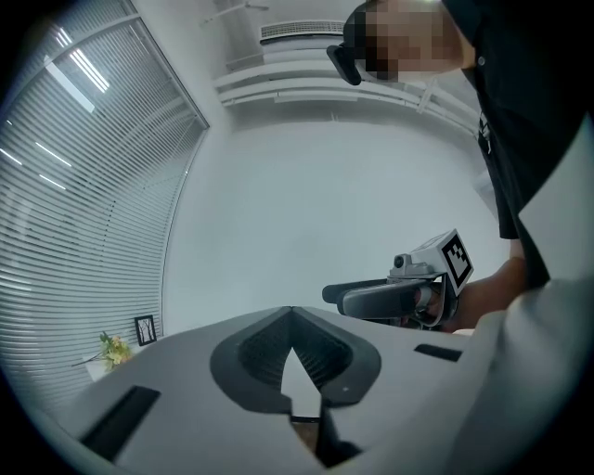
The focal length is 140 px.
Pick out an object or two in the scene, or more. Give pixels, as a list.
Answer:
- flowers [113,351]

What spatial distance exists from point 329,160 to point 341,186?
0.282 m

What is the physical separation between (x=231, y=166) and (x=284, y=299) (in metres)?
1.261

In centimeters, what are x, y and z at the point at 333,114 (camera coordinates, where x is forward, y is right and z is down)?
(120.8, 40.5, -135.1)

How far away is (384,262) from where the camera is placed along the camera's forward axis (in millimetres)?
868

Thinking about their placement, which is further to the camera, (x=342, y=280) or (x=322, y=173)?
(x=322, y=173)

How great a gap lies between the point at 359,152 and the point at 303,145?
0.514 metres

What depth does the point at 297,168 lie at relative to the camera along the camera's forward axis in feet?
3.578

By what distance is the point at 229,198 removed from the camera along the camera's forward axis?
1106mm

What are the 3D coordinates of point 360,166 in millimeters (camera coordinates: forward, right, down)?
(1035, 534, -598)

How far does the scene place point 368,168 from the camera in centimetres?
102.4

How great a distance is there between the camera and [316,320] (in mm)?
83

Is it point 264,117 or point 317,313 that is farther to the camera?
point 264,117

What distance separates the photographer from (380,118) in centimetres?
114.5

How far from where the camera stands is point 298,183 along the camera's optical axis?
3.472 feet

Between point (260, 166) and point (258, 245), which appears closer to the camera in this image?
point (258, 245)

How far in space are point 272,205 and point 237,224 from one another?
31.6 cm

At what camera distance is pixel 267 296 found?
2.966ft
